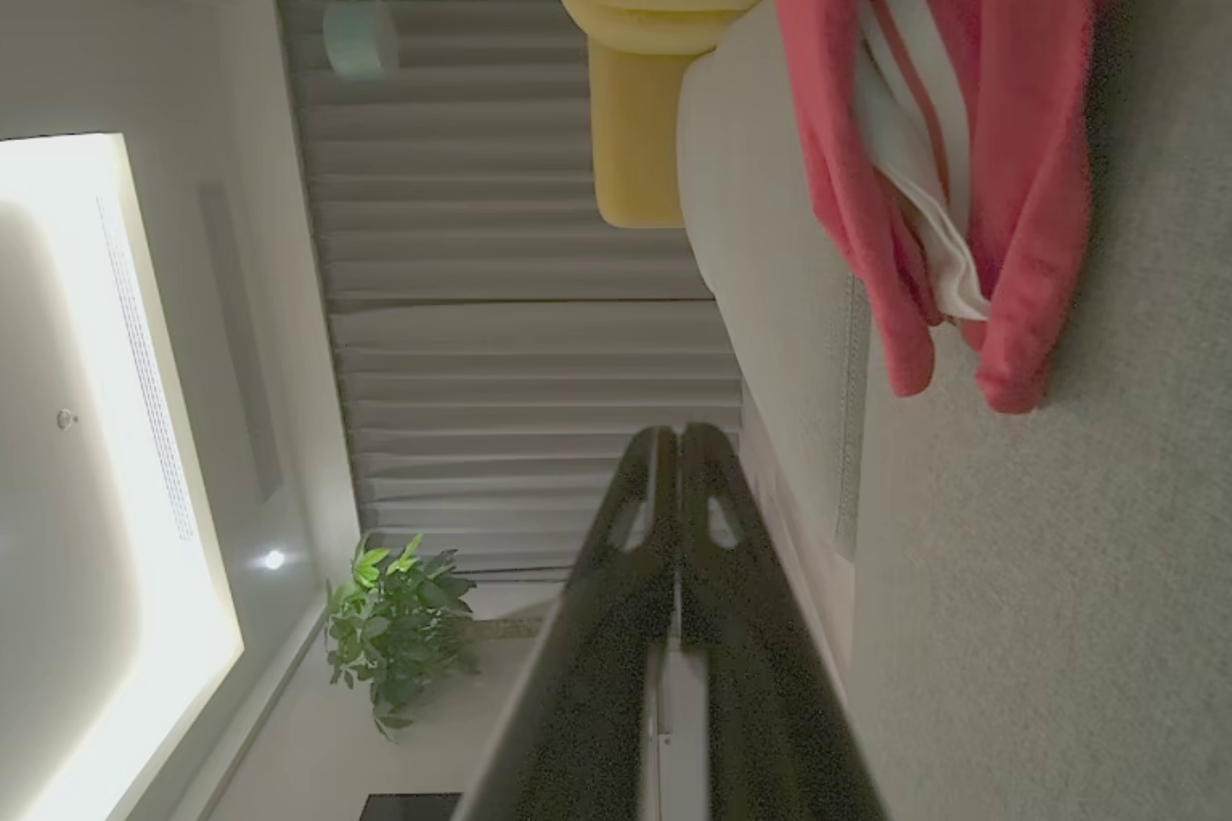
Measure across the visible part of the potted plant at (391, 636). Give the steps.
True span ≈ 59.4 cm
Edge pixels: (331, 637), (465, 635)
Apparent span = sqrt((465 - 331)^2 + (637 - 635)^2) = 134 px
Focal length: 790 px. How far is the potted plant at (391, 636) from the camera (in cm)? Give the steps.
Depth = focal length * true span / apparent span = 790 * 59.4 / 134 = 350.2 cm
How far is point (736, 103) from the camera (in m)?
1.09
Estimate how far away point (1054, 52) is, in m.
0.18
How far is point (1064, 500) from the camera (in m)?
0.22
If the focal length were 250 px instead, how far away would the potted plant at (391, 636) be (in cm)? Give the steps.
Depth = focal length * true span / apparent span = 250 * 59.4 / 134 = 110.8 cm
